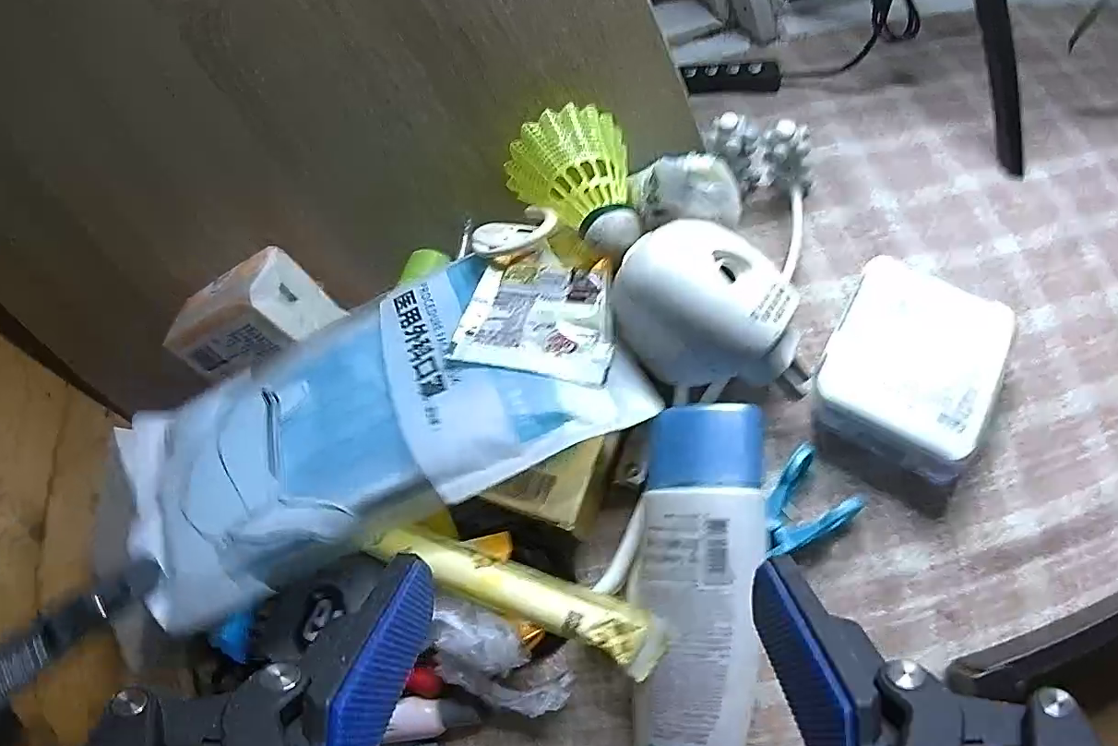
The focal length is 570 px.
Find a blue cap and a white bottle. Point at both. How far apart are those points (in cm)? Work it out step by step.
Blue cap: pixel (699, 444), depth: about 19.6 cm
White bottle: pixel (705, 540), depth: about 18.7 cm
Offset across the image: about 3.2 cm
Depth offset = 19.6 - 18.7 = 0.9 cm
Distance = sqrt(offset across the image^2 + depth offset^2) = sqrt(3.2^2 + 0.9^2) = 3.3 cm
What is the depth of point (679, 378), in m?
0.226
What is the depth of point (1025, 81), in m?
0.228
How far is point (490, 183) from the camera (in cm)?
27.7
